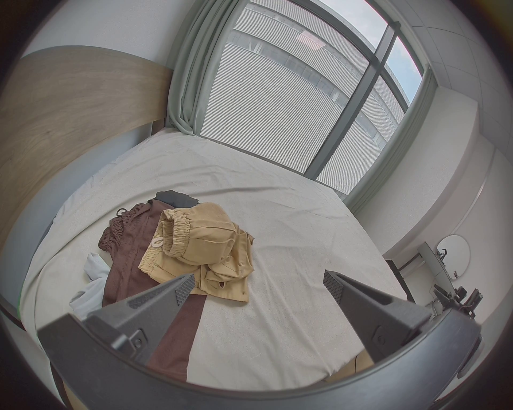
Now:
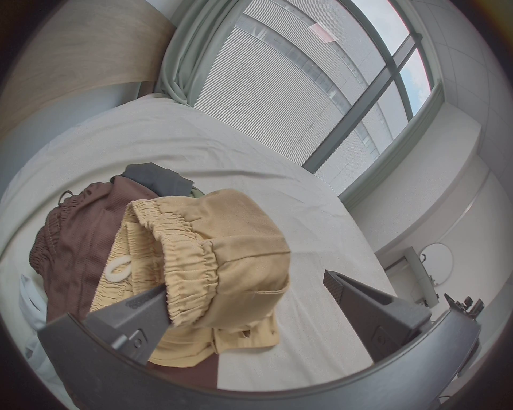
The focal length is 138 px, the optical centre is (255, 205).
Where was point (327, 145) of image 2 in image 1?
[323, 152]
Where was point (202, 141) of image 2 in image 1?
[206, 167]
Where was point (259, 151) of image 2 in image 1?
[256, 168]
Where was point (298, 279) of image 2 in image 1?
[273, 264]
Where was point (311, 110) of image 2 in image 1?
[302, 122]
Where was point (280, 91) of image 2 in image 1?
[271, 111]
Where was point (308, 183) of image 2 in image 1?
[303, 189]
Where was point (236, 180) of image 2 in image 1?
[231, 195]
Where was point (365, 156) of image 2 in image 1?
[364, 156]
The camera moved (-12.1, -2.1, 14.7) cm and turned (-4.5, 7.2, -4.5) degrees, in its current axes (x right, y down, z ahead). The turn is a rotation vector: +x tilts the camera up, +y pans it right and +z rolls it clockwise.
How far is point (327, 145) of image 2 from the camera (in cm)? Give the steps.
Same point in image 1: (323, 152)
Lens distortion: too large to triangulate
Depth ~ 128.6 cm
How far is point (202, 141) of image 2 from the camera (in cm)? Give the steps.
Same point in image 1: (206, 167)
Lens distortion: too large to triangulate
Depth ~ 51.6 cm
